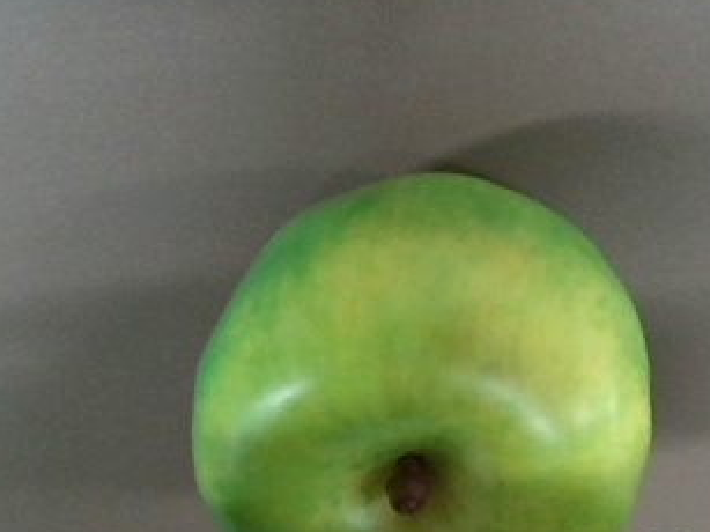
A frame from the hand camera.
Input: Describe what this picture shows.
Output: A shiny green apple with a short brown stem sits on a plain grey surface, with its lower edge cut off by the frame.
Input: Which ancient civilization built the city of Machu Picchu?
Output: The Inca.
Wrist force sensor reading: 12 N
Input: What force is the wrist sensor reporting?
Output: The wrist sensor is reporting 12 N.
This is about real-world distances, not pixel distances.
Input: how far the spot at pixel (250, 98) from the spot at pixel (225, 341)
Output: distance from the spot at pixel (250, 98) to the spot at pixel (225, 341) is roughly 5.7 centimetres
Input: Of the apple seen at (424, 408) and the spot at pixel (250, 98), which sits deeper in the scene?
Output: When the apple seen at (424, 408) and the spot at pixel (250, 98) are compared by camera distance, the farther is the spot at pixel (250, 98).
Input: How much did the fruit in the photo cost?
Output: I can't tell its price from the photo.
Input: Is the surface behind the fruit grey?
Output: Yes, it is grey.
